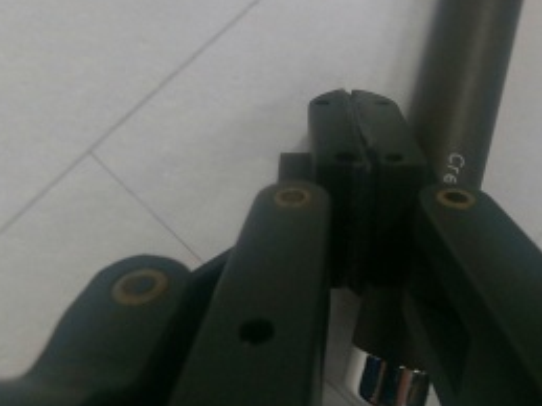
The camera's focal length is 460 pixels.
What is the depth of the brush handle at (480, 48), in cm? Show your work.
Real span ≈ 1.9 cm
Opposite edges: (429, 36), (510, 56)
Span in the image = sqrt((510 - 429)^2 + (56 - 36)^2) = 83 px
Distance from the camera = focal length * real span / span in the image = 460 * 1.9 / 83 = 10.5 cm
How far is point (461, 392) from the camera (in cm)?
6.4
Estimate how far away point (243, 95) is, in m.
0.107
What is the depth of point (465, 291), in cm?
6.1
